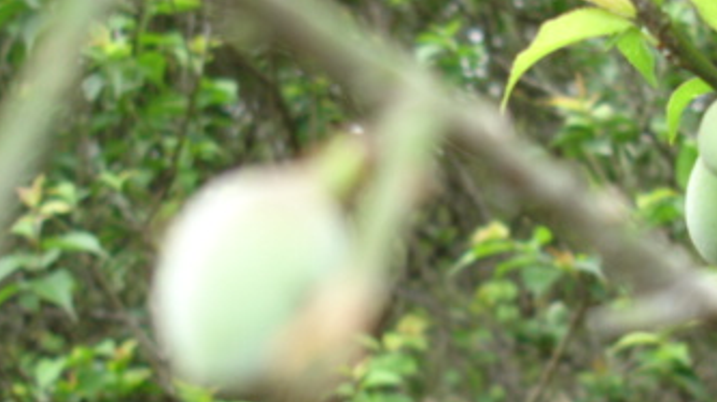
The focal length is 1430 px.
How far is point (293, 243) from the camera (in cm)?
15.0
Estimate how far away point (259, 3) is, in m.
0.13
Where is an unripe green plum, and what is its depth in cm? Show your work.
Location: (250, 278)
Edges: (205, 385), (298, 168)
Size in pixels = √((298 − 205)² + (385 − 168)²) = 236 px
Physical size ≈ 2.5 cm
Depth = focal length × physical size ÷ size in pixels = 1430 × 2.5 ÷ 236 = 15.1 cm
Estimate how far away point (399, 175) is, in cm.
13.9
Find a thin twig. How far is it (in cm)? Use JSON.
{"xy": [664, 22], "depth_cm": 23.6}
